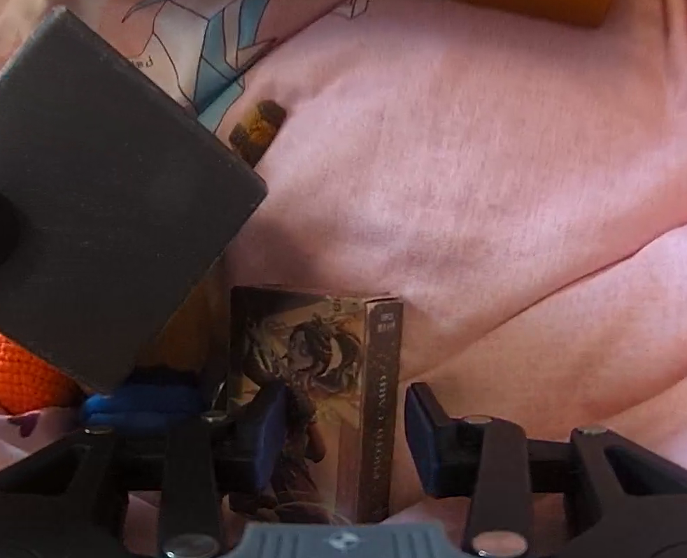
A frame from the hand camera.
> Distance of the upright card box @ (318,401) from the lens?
133 mm
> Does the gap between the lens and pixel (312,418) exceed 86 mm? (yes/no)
yes
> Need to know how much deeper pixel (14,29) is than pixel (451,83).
80 mm
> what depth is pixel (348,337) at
131 mm
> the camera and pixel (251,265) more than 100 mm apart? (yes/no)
yes
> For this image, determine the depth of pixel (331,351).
133 mm
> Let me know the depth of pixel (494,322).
143 mm
